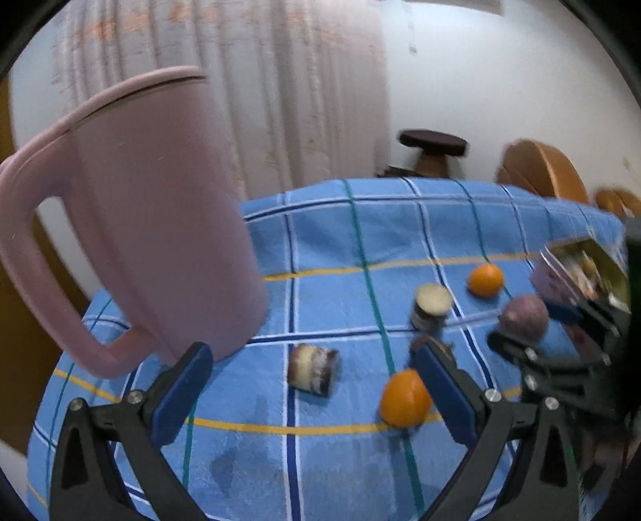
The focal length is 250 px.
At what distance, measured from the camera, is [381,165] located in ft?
7.15

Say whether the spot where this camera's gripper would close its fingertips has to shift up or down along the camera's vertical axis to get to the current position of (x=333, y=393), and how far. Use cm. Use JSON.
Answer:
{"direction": "down", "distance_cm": 5.1}

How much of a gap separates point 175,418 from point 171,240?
3.92 inches

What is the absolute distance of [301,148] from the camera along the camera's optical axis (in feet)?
3.73

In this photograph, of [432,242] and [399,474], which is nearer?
[399,474]

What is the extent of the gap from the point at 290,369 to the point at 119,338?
0.420 ft

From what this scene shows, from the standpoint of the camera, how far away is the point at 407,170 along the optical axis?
7.482ft

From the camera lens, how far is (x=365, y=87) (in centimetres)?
147.0

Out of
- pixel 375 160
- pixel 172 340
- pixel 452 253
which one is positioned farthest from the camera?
pixel 375 160

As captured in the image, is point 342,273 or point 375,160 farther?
point 375,160

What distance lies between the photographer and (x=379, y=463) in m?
0.12

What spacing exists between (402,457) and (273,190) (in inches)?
44.65

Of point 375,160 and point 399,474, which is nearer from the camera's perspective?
point 399,474

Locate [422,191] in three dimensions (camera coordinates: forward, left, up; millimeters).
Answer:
(263, -131, 99)

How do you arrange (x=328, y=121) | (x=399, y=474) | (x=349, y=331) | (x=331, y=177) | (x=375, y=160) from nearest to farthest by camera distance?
1. (x=399, y=474)
2. (x=349, y=331)
3. (x=328, y=121)
4. (x=331, y=177)
5. (x=375, y=160)

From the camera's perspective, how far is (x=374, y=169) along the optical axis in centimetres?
207.0

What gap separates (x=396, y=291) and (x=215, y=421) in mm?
194

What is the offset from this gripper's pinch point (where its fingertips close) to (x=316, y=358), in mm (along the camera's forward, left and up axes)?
(22, -2, -19)

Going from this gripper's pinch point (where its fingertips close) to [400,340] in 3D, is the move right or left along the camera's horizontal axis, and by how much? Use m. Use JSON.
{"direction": "right", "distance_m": 0.071}

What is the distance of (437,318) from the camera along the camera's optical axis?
175 millimetres

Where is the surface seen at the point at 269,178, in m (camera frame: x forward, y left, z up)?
(1.053, 0.201, 0.441)

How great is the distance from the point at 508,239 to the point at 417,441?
27.0 cm

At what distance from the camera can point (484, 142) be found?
1669 millimetres

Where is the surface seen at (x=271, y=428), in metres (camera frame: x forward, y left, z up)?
(0.143, 0.029, -0.106)

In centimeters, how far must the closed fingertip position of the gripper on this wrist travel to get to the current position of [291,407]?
6.6

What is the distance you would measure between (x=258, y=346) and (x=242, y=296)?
0.05 metres

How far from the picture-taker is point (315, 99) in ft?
3.51
